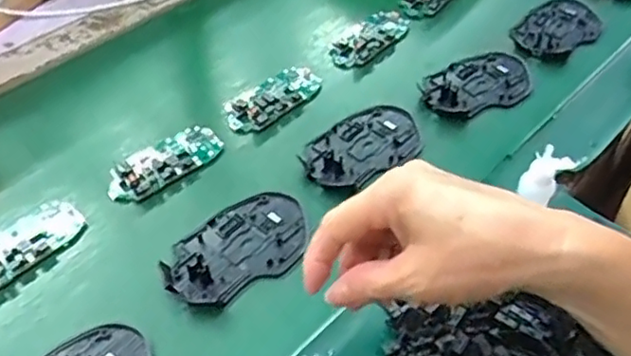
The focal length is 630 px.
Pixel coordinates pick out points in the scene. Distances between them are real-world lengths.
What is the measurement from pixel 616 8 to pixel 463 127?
24.3 cm

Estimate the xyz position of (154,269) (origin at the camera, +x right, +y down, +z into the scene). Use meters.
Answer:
(-0.113, 0.064, 0.445)

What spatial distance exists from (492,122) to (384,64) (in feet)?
0.435

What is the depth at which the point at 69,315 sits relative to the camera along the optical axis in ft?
1.404

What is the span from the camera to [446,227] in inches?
11.32

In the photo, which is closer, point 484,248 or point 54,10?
point 484,248

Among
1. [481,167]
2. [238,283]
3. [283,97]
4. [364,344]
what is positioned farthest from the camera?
[283,97]

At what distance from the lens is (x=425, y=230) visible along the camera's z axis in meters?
0.293

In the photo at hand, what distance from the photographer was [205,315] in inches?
16.84

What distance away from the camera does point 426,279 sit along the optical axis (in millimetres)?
294

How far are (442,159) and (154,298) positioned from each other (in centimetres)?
25.7

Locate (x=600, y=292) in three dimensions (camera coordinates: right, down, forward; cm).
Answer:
(13.3, 5.4, 28.9)

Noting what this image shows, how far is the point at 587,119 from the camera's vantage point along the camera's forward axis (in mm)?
578

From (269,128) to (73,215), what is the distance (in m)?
0.179

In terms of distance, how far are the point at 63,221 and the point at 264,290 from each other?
0.564ft

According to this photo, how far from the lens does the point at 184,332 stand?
0.416m

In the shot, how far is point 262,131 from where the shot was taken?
558mm

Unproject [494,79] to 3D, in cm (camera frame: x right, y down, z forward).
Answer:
(16.9, -9.3, 58.7)

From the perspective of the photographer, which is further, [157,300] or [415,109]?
[415,109]

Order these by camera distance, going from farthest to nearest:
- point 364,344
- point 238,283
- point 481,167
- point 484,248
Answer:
point 481,167
point 238,283
point 364,344
point 484,248

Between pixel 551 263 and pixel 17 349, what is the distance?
0.337 metres

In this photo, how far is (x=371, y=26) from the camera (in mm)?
660

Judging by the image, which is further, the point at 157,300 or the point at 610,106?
the point at 610,106
